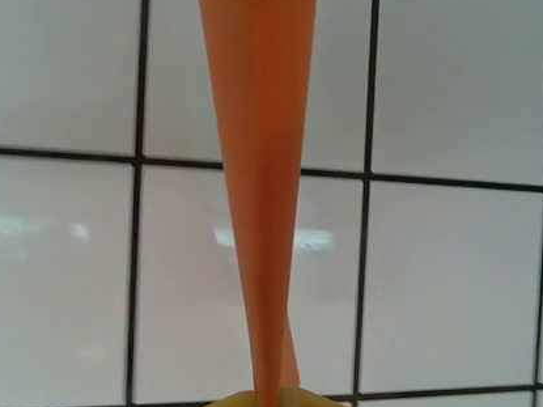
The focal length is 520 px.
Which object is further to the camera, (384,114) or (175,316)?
(384,114)

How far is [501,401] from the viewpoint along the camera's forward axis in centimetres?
25.4

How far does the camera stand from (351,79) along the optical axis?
9.11 inches

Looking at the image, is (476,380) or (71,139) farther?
(476,380)

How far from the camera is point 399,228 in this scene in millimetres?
238

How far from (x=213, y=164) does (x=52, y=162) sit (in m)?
0.06

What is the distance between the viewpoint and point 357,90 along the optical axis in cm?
23.2

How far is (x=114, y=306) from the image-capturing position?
202 mm

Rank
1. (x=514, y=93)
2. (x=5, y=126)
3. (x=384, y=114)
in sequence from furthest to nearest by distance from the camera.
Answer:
(x=514, y=93) → (x=384, y=114) → (x=5, y=126)

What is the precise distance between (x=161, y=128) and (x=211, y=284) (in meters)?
0.07

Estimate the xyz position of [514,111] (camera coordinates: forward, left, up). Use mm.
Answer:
(256, -119, 44)

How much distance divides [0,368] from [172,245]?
80 millimetres

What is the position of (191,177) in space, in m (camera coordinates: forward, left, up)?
(0.211, 0.033, 0.010)

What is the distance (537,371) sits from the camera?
260mm

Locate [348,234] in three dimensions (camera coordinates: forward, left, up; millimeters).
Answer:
(231, -34, -14)

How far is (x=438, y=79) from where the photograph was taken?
24.4cm

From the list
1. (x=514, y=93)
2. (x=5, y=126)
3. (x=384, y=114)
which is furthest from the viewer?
(x=514, y=93)

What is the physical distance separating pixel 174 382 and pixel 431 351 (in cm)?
12.0

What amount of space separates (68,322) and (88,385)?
0.03 metres

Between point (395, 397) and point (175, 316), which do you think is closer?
point (175, 316)

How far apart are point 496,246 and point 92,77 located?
0.20m

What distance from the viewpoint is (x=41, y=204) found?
195 mm

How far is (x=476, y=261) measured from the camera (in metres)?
0.25
